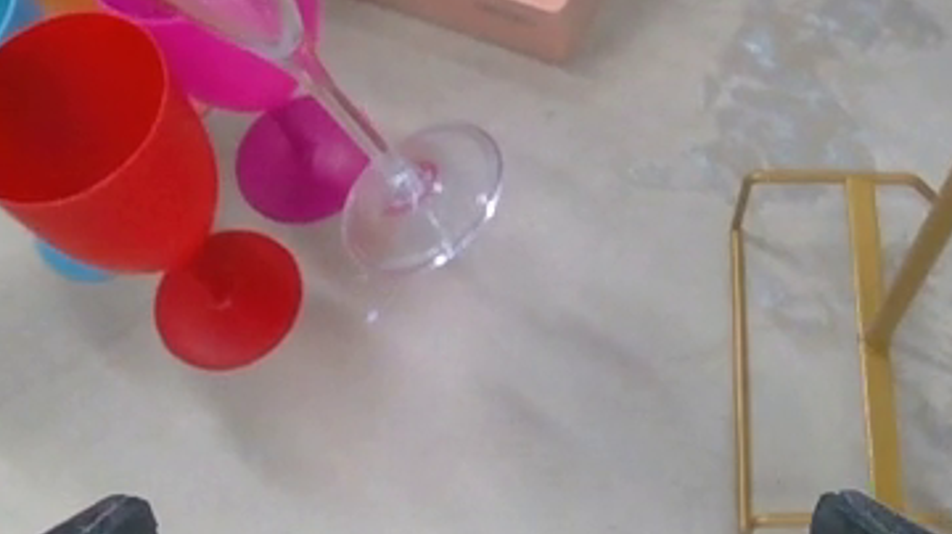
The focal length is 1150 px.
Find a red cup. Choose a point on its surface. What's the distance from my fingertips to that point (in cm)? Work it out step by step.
Where the fingertips would meet: pixel (482, 511), depth ≈ 15.0 cm
Red cup: pixel (80, 138), depth ≈ 46.2 cm
Forward = object depth − fingertip depth = 46.2 − 15.0 = 31.2 cm
Right of the fingertips ≈ -16.5 cm
Down from the fingertips ≈ -11.8 cm
Total distance = √(forward² + right² + down²) = √(31.2² + (-16.5)² + (-11.8)²) = 37.2 cm
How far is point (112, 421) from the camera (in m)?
0.550
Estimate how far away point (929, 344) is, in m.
0.509
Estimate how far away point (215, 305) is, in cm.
56.0
